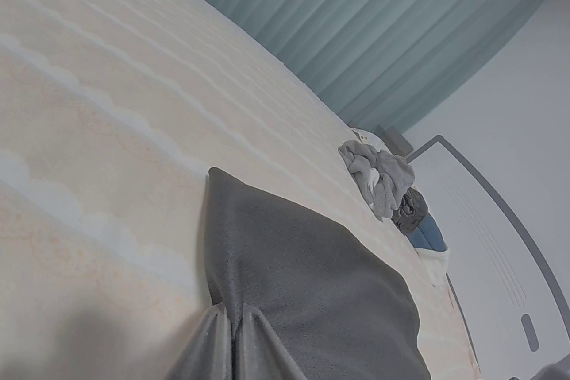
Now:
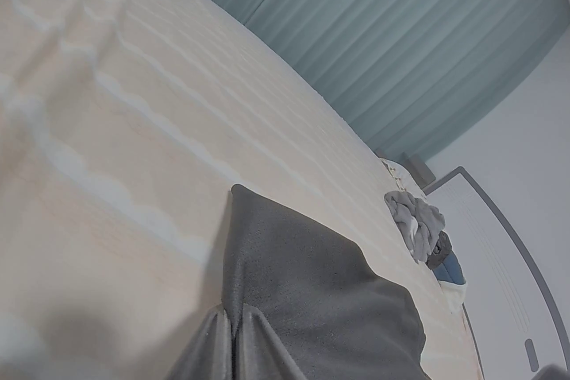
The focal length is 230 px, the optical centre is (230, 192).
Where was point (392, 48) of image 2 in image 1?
[360, 14]
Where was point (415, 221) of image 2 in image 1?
[376, 172]
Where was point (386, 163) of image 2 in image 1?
[357, 131]
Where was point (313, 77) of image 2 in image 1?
[277, 47]
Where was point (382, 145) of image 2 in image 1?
[355, 116]
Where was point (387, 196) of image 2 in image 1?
[342, 147]
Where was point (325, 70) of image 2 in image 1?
[289, 38]
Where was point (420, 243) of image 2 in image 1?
[381, 195]
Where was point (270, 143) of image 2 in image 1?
[113, 35]
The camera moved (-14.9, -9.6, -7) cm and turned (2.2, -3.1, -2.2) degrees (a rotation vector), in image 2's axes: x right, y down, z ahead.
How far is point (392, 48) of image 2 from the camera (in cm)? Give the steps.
Match in image 1: (360, 14)
Lens distortion: too large to triangulate
Estimated depth ≈ 114.1 cm
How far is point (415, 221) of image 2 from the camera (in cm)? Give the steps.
Match in image 1: (376, 172)
Lens distortion: too large to triangulate
Estimated depth ≈ 52.8 cm
